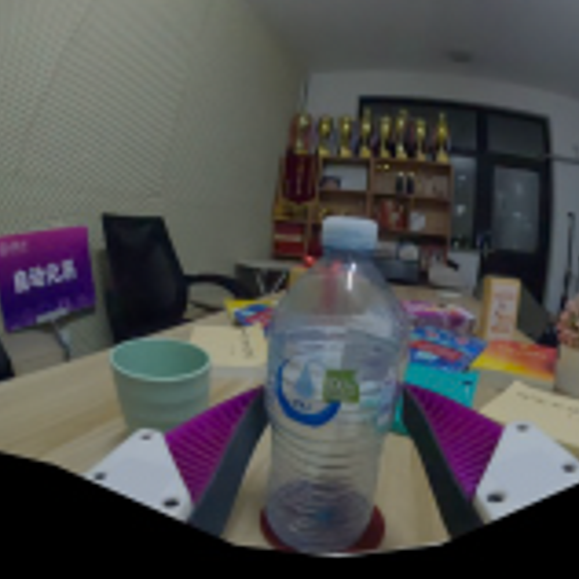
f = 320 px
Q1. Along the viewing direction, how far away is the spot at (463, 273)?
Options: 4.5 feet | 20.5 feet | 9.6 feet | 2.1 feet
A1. 9.6 feet

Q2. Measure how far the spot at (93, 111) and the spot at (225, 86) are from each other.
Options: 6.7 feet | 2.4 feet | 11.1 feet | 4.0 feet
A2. 4.0 feet

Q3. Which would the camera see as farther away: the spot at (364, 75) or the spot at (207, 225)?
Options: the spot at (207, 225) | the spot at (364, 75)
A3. the spot at (364, 75)

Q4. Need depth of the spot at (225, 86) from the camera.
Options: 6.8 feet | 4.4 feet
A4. 6.8 feet

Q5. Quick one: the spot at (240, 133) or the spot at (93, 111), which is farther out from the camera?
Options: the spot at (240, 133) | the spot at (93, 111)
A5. the spot at (240, 133)

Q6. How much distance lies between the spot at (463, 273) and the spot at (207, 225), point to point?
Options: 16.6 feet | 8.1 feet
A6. 8.1 feet

